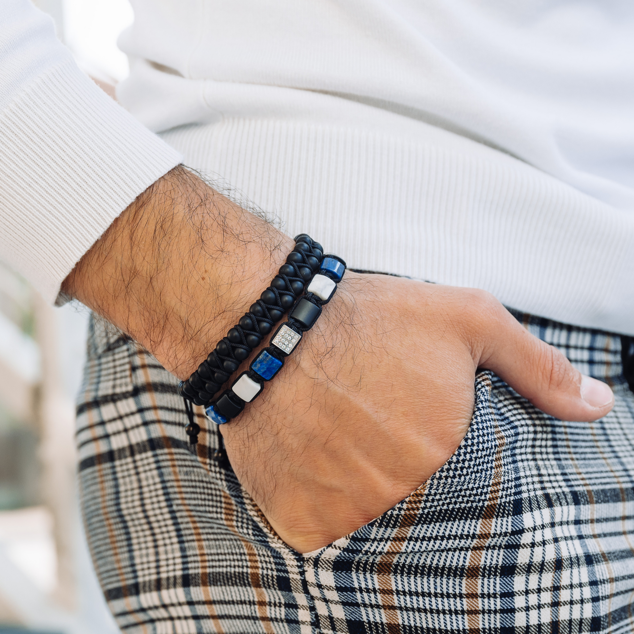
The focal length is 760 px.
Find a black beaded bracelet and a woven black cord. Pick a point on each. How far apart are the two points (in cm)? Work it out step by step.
Black beaded bracelet: at (280, 343), depth ≈ 24.8 cm
Woven black cord: at (255, 332), depth ≈ 24.8 cm
Offset in the image plane ≈ 0.9 cm
Depth offset = 24.8 − 24.8 = 0.0 cm
Straight-line distance = √(offset in the image plane² + depth offset²) = √(0.9² + 0.0²) = 0.9 cm
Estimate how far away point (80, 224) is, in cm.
25.0
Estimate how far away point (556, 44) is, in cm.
30.1
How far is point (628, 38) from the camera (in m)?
0.307
